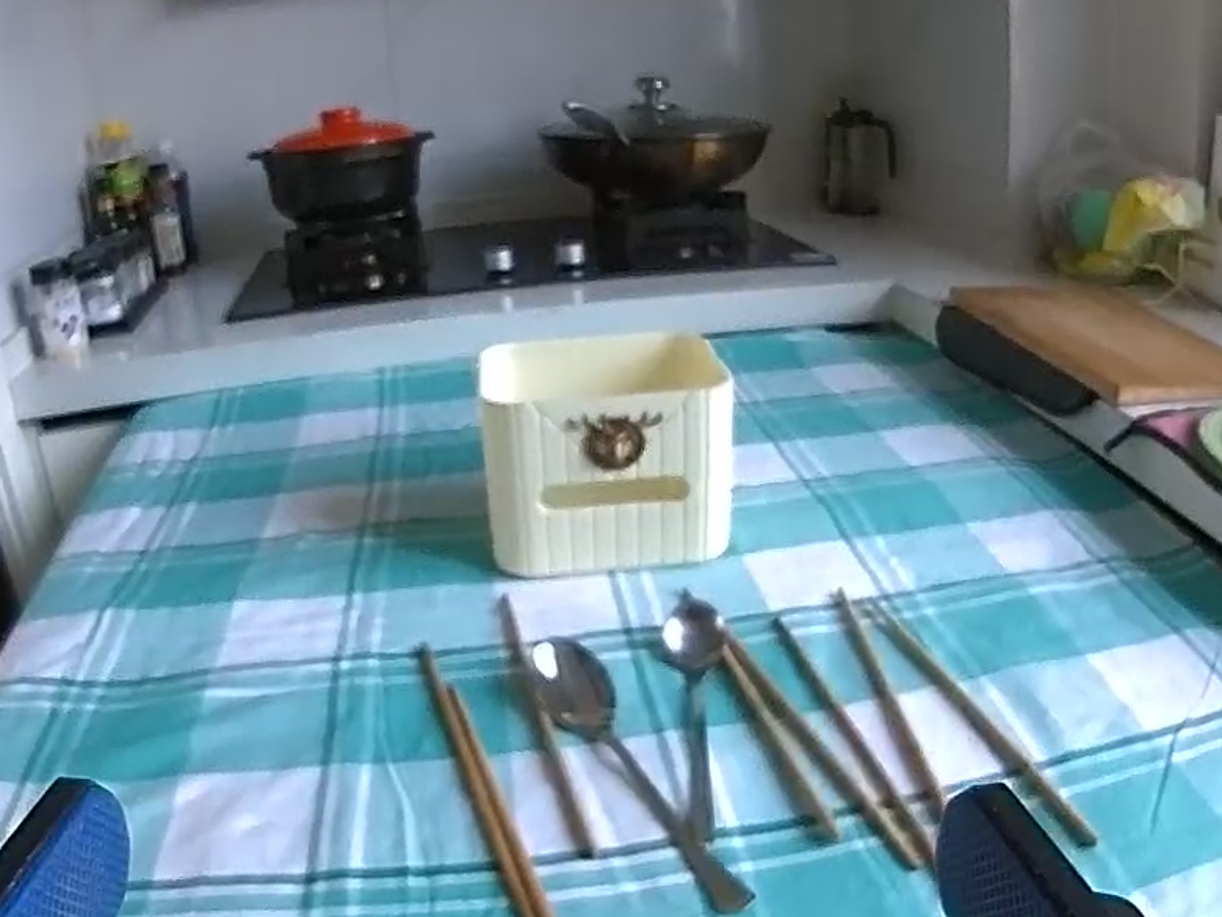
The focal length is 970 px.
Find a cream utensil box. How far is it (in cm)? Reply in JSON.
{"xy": [608, 442], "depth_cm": 60.8}
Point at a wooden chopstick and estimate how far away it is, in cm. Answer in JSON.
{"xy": [990, 732], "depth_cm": 46.8}
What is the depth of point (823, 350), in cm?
103.0
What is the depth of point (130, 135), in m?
1.337
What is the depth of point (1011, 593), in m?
0.587
